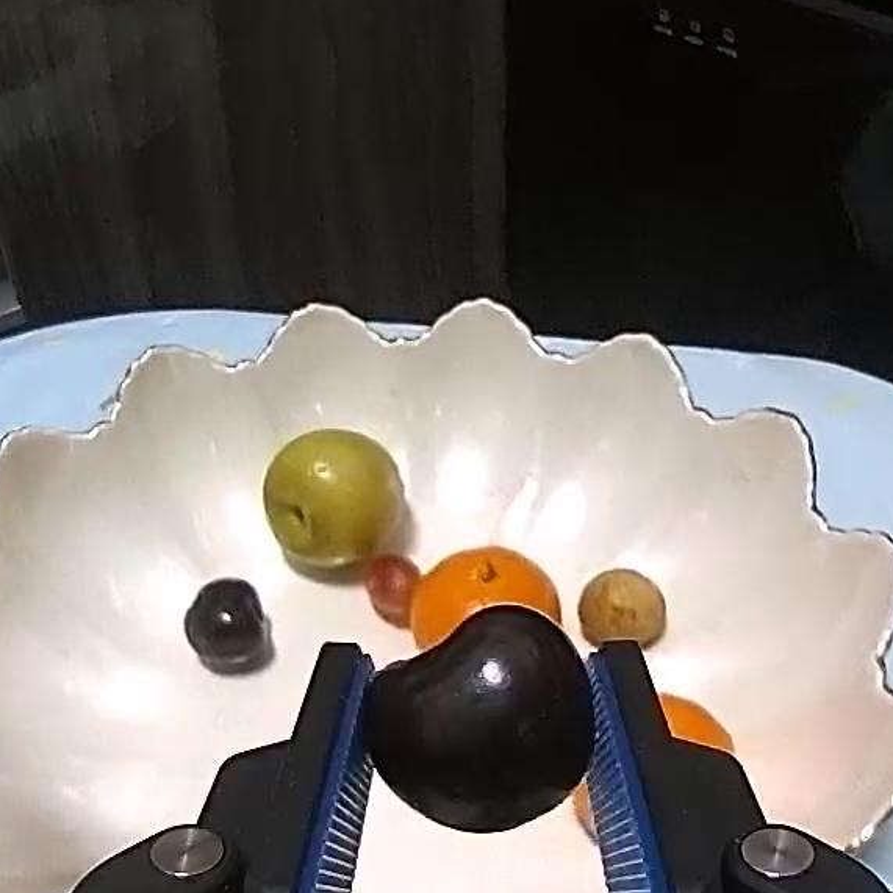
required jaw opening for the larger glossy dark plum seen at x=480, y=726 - 1.1 inches
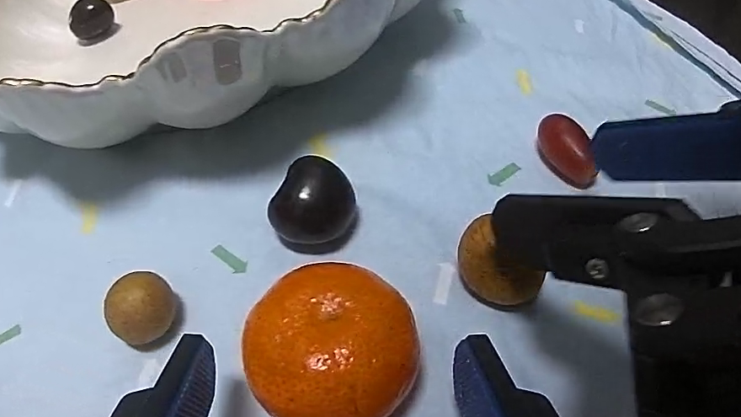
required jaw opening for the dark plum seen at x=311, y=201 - 1.1 inches
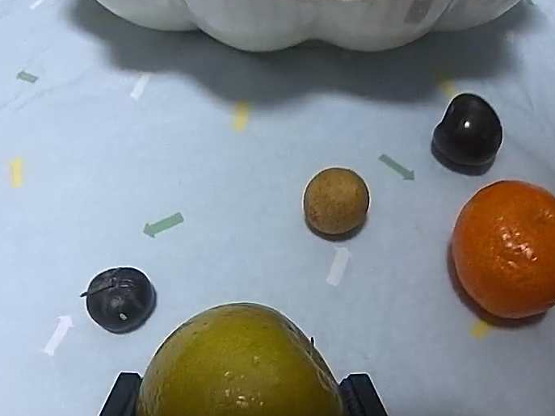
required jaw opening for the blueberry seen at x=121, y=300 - 0.9 inches
